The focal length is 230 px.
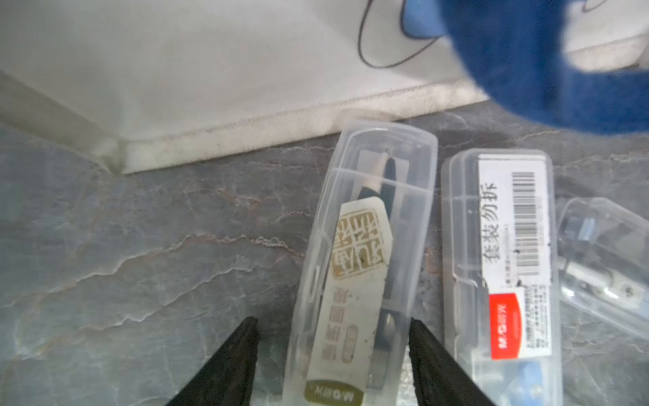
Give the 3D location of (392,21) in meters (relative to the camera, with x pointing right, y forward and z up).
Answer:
(0.020, 0.072, 0.053)

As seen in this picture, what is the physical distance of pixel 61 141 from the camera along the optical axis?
7.1cm

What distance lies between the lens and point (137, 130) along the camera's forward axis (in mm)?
84

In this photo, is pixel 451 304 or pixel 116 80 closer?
pixel 116 80

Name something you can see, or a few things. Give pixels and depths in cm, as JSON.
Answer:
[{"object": "canvas bag", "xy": [211, 88], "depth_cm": 7.7}, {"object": "grey tabletop", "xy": [140, 246], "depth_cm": 9.4}]

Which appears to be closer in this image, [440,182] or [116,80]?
[116,80]

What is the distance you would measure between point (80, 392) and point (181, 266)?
0.060m

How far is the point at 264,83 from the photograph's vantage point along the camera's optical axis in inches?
3.16

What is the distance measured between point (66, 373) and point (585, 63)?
259 millimetres

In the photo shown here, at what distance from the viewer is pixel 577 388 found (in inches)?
4.21

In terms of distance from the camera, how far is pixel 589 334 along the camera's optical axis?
10.8 cm

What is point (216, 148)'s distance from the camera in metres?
0.093

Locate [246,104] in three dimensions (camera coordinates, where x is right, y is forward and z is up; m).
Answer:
(-0.032, 0.087, 0.034)

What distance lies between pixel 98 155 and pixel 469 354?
0.159m

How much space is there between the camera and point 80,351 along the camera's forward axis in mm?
92

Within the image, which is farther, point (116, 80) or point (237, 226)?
point (237, 226)

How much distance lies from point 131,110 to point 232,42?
4.3 cm

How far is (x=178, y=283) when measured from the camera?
95 mm
